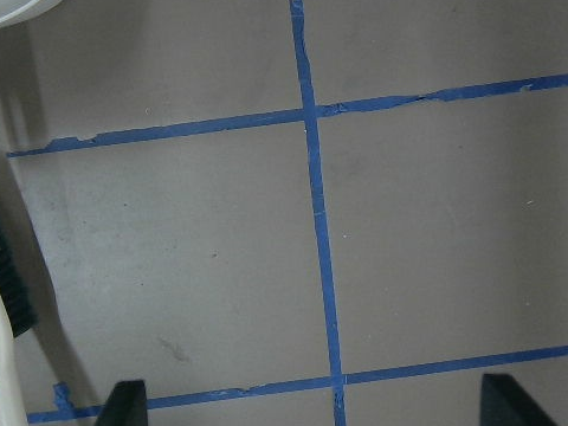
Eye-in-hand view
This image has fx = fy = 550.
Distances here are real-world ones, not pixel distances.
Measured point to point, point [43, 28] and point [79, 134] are eighty-seven millimetres apart.
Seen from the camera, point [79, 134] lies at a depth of four hundred forty-five millimetres.
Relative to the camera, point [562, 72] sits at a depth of four hundred sixty millimetres.
